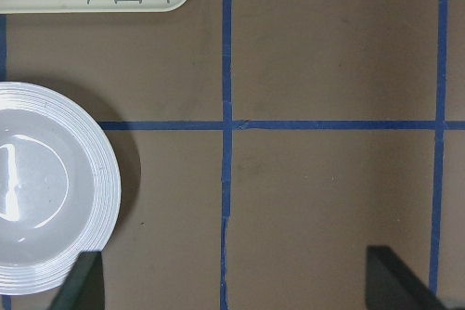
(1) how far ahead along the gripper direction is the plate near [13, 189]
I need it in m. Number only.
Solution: 0.303
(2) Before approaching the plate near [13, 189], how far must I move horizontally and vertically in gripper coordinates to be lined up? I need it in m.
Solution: left by 0.215, down by 0.072
